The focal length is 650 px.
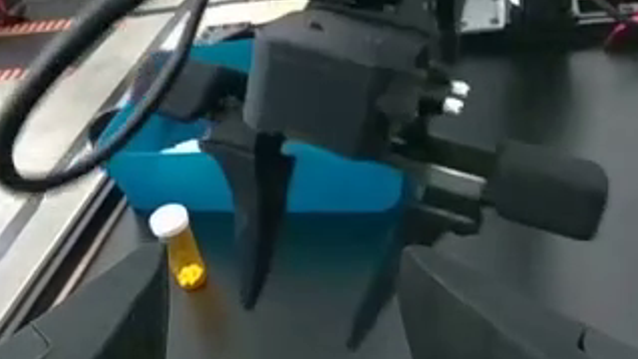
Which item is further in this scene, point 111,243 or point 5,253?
point 5,253

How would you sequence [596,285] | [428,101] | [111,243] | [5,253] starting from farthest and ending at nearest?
[5,253], [111,243], [596,285], [428,101]

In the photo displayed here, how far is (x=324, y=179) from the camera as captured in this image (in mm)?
494

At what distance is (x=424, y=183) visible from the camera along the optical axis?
0.844 ft

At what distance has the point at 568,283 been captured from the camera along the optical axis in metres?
0.430

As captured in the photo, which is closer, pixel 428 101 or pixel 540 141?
pixel 428 101

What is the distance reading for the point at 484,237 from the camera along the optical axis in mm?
472

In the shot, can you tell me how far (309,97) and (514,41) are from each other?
504 millimetres

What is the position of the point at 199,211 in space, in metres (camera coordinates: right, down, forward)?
(-0.103, 0.027, 0.546)

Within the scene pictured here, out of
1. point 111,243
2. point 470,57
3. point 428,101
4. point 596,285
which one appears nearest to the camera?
point 428,101

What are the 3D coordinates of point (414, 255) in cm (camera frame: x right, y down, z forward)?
(1.4, 1.2, 10.5)

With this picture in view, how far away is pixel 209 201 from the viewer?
1.750ft

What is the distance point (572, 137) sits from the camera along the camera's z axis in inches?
21.18

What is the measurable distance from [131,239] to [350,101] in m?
0.379

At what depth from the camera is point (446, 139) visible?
0.870 feet

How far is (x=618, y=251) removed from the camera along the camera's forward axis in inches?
17.49

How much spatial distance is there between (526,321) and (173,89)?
0.709 ft

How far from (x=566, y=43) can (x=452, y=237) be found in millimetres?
277

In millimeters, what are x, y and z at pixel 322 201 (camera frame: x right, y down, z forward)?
(0, 17, 509)

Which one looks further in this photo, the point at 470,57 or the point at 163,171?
the point at 470,57

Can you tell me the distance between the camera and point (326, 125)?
21.1cm

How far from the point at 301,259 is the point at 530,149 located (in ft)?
0.864

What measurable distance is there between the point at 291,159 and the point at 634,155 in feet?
1.045
